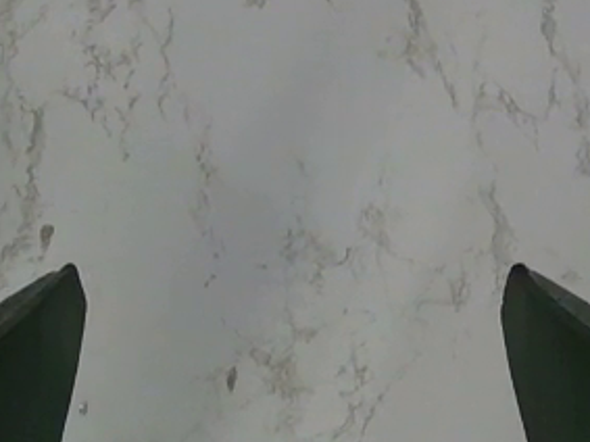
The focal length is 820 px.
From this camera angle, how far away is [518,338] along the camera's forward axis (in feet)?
0.469

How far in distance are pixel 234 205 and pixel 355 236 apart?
0.243 feet

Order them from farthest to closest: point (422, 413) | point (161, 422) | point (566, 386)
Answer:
point (422, 413)
point (161, 422)
point (566, 386)

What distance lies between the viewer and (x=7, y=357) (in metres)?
0.114

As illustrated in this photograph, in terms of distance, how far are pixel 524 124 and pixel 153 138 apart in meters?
0.235

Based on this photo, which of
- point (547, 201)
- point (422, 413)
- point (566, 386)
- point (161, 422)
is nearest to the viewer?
point (566, 386)

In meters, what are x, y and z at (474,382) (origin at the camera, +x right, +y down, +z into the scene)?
(0.105, 0.095, 0.483)

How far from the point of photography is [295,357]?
46.5 centimetres

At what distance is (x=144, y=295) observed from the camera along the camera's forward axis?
45.5cm

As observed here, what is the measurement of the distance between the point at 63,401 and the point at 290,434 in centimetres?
33.0

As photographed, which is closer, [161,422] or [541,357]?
[541,357]

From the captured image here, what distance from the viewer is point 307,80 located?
0.497m

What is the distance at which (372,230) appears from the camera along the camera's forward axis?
19.20 inches

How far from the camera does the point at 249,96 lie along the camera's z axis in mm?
487

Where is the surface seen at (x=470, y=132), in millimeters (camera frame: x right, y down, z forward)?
(111, -56, 513)

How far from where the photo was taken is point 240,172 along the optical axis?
0.478 m

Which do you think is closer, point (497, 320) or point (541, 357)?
point (541, 357)

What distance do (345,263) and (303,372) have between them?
0.220 feet

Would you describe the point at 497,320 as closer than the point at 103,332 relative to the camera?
No

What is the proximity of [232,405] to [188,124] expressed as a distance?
0.532ft

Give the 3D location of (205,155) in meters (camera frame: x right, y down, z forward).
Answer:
(-0.052, -0.039, 0.476)

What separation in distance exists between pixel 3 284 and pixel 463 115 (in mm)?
292

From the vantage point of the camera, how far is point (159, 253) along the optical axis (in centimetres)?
46.0
